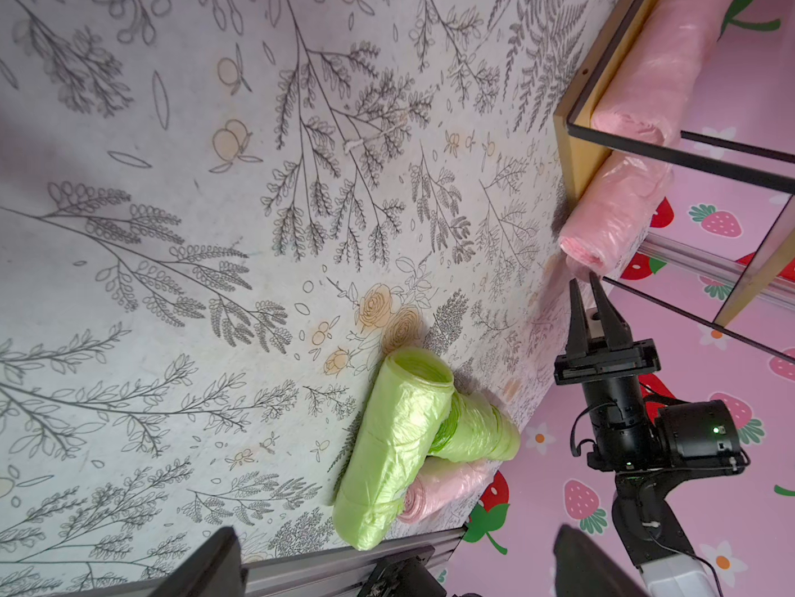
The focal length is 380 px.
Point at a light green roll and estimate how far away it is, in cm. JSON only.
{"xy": [412, 392], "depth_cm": 23.6}
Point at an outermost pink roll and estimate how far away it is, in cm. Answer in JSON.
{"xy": [604, 230], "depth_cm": 35.0}
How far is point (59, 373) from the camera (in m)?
0.122
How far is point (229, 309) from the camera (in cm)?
15.7
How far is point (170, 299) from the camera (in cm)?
13.7
